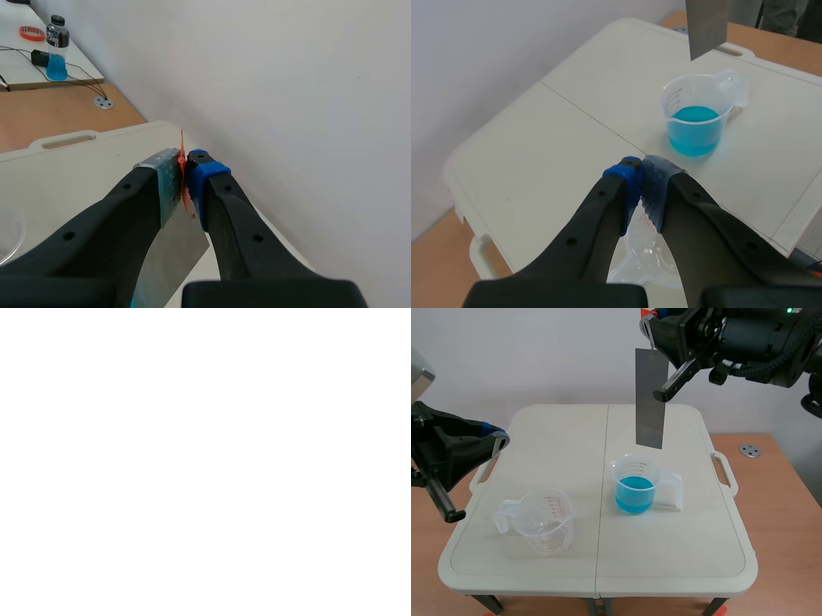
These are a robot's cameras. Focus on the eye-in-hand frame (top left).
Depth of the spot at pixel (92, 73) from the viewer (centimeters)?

103.4 cm

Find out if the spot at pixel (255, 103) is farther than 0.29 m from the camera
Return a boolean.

true

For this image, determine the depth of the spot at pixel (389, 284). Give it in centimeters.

57.4 cm

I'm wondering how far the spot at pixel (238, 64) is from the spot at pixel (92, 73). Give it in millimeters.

685 mm

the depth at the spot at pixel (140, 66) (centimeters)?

91.1 cm

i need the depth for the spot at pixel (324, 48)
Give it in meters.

0.519 m

